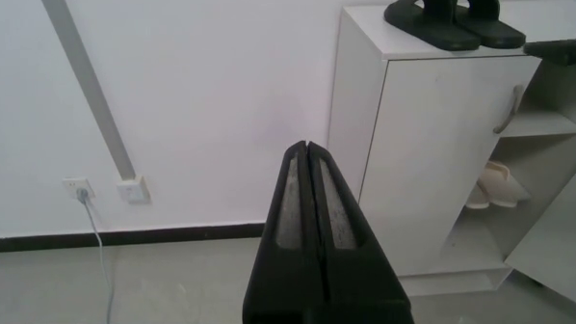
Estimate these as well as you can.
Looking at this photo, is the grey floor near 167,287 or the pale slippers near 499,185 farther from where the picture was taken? The grey floor
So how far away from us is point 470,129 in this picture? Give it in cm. About 50.8cm
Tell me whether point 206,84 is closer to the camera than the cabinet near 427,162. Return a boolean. False
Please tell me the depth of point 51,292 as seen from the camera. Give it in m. About 0.863m
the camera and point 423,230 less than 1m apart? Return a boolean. True
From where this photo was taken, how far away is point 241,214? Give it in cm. About 95.1cm
